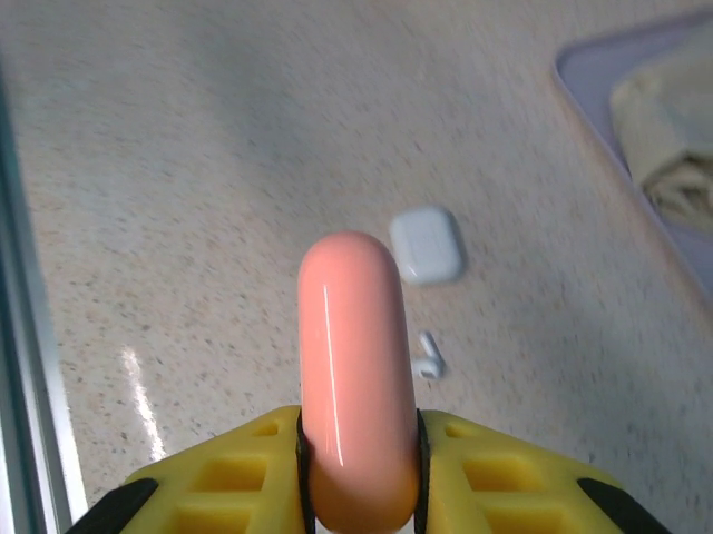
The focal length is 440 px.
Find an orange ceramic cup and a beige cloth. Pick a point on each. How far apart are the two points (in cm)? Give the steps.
Orange ceramic cup: pixel (358, 386), depth ≈ 7.5 cm
Beige cloth: pixel (662, 105), depth ≈ 32.5 cm
Gap in the image plane ≈ 27.1 cm
Depth gap = 32.5 − 7.5 = 25.0 cm
Distance = √(gap in the image plane² + depth gap²) = √(27.1² + 25.0²) = 36.9 cm
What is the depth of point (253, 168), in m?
0.364
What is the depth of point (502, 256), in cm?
31.8
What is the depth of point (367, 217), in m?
0.339
